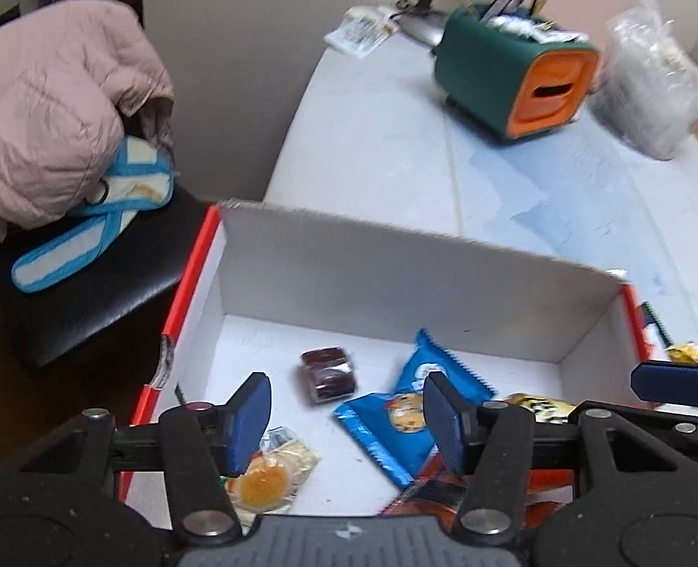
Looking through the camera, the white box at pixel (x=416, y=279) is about 301mm away.
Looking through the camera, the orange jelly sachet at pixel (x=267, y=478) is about 240mm away.
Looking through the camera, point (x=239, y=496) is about 235mm away.
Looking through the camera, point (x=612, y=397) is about 274mm away.
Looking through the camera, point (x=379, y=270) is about 298mm away.
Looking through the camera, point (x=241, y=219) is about 275mm away.
